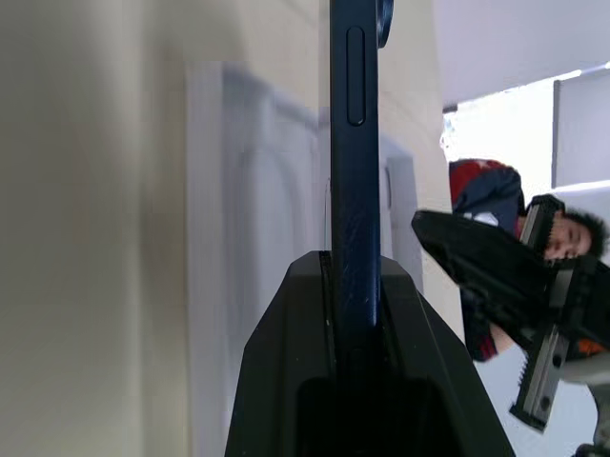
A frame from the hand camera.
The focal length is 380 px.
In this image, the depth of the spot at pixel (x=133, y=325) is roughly 0.13 metres.
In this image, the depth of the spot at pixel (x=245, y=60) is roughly 0.19 metres.
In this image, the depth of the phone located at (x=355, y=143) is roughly 0.07 metres.
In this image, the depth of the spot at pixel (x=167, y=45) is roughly 0.15 metres.
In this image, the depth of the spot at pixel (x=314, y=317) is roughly 0.07 metres.
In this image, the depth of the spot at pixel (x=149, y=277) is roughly 0.14 metres.
